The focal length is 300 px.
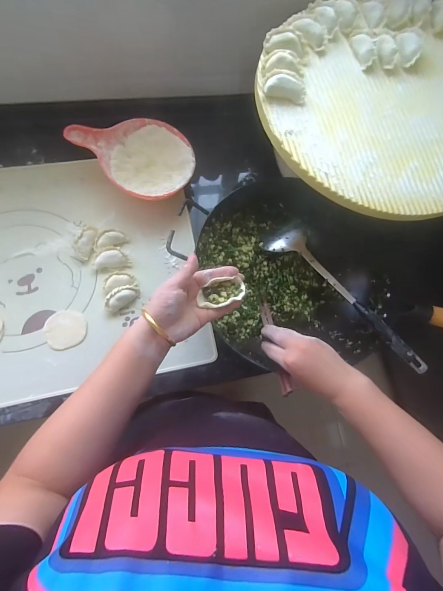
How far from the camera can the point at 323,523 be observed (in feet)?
0.68

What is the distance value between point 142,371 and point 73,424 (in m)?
0.08

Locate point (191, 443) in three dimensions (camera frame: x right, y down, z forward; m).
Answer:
(-0.046, 0.230, 0.469)

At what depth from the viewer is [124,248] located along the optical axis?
571 millimetres

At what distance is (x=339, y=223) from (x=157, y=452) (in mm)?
493

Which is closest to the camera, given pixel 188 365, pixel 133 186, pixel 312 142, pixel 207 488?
pixel 207 488

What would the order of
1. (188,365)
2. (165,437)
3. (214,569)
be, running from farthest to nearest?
1. (188,365)
2. (165,437)
3. (214,569)

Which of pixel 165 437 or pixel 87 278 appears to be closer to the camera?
pixel 165 437

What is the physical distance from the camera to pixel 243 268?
546 mm

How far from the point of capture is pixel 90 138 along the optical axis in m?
0.56

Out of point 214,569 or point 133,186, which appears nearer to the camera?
point 214,569

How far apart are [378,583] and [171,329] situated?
0.26m

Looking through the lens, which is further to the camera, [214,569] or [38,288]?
[38,288]

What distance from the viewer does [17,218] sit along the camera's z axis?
0.57m

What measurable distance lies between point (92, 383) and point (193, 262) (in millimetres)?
177

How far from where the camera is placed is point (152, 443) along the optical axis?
1.511ft

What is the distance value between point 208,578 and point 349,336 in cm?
43.3

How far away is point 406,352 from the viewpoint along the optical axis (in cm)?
44.4

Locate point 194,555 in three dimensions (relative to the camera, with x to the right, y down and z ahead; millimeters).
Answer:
(-16, 157, 183)

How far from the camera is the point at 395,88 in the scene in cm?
45.8

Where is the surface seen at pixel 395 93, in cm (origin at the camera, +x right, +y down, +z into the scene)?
(26.6, -31.0, 45.6)

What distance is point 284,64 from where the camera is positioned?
431 mm

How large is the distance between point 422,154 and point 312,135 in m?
0.16
